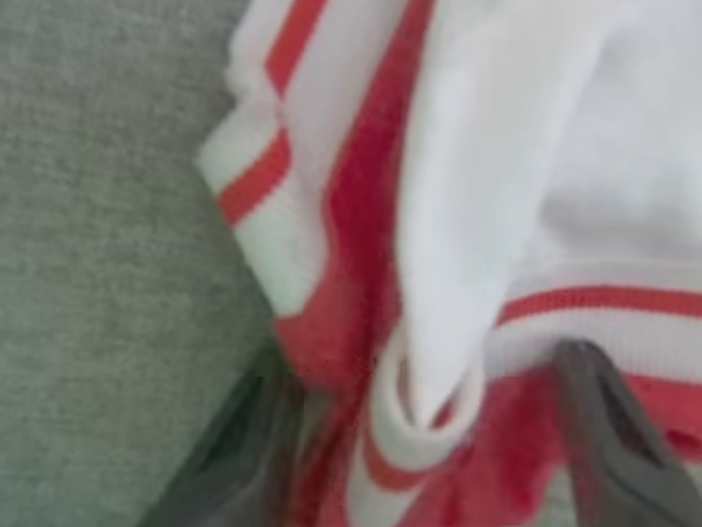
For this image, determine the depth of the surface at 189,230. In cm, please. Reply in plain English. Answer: 10 cm from the camera.
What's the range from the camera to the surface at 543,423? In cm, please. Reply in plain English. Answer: Its depth is about 11 cm.
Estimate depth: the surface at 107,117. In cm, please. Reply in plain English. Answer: I'd estimate 9 cm.
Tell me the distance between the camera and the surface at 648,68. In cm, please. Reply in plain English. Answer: 9 cm from the camera.
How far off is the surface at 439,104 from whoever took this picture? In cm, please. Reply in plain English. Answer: Looks like 9 cm.
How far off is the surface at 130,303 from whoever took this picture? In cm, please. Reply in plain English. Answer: Approximately 10 cm.
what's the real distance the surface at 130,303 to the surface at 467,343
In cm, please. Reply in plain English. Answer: Estimated: 4 cm.
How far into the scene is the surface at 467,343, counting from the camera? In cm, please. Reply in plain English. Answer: Roughly 8 cm from the viewpoint.
